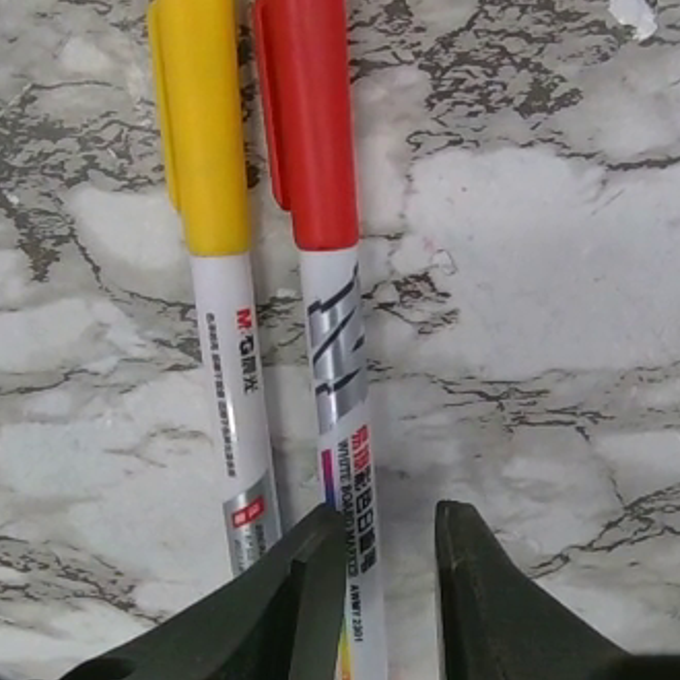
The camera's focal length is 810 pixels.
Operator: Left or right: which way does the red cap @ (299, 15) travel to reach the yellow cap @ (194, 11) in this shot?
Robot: left
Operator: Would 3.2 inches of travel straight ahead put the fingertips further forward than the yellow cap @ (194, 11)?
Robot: Yes
